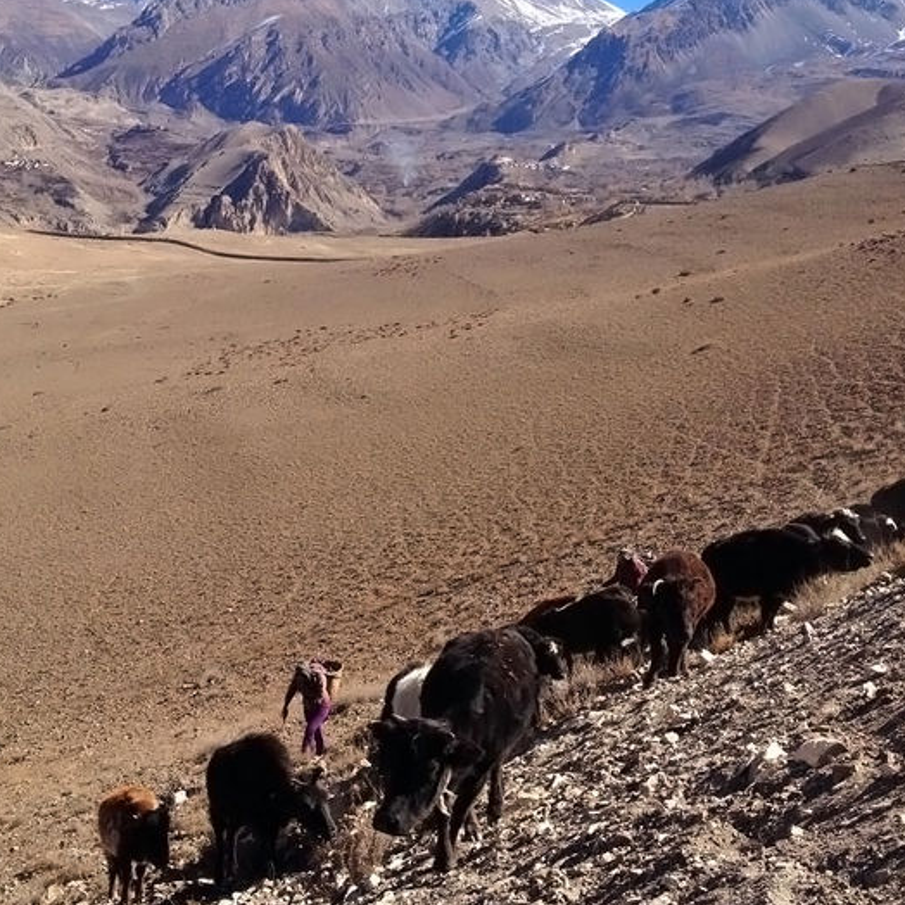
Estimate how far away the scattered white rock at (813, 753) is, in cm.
591.0
